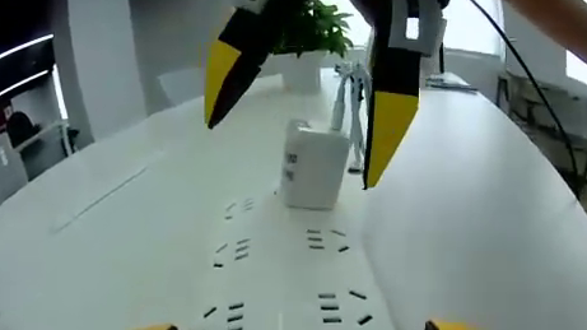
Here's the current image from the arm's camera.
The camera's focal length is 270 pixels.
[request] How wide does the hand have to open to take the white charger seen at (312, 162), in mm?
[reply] Maybe 37 millimetres.
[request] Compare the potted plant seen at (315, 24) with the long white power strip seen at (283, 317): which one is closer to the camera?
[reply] The long white power strip is closest.
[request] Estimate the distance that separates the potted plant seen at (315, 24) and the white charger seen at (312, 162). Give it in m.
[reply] 0.749 metres
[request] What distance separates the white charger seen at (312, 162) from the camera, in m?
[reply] 0.156 metres or so.
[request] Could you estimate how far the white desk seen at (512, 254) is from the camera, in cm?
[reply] Depth: 14.6 centimetres.
